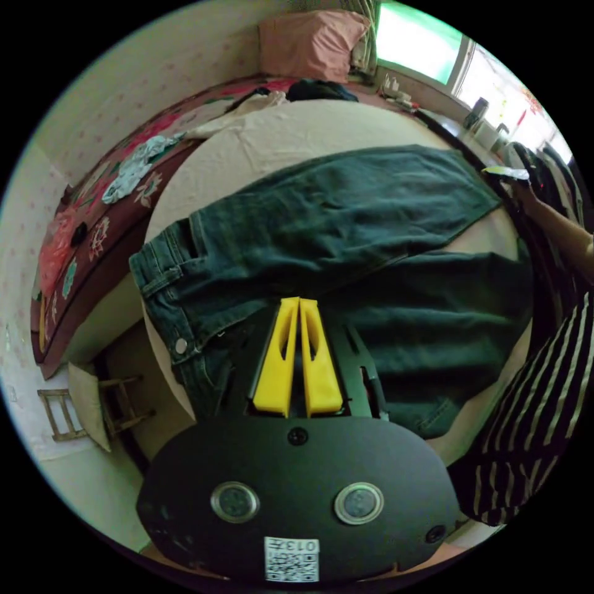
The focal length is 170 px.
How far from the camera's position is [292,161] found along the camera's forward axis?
32.8 centimetres

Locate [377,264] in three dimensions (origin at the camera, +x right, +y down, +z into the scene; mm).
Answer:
(111, -55, 228)

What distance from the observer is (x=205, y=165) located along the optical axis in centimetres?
33.9

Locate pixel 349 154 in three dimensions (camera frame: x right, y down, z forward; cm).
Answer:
(12.4, -36.5, 32.3)

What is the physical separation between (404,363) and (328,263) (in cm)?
18.6

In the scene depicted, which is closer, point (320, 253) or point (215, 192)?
point (320, 253)

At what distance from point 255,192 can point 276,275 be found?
0.183m

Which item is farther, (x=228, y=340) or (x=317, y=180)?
(x=317, y=180)

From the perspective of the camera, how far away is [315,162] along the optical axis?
311 millimetres

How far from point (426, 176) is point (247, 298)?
554 mm

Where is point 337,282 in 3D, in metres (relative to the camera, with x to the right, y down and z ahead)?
(0.053, -0.029, 0.237)

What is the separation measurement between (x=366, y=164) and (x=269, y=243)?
31.8 cm

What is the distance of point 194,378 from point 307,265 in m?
0.227

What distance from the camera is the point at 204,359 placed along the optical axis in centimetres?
21.1

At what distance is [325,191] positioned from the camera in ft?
0.939

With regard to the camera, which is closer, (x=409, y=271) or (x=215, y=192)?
(x=409, y=271)

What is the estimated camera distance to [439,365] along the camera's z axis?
0.685 feet

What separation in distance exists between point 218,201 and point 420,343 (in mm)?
424

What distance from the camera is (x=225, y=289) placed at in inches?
9.31

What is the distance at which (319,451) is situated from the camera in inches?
1.67

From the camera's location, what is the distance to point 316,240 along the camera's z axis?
0.819ft
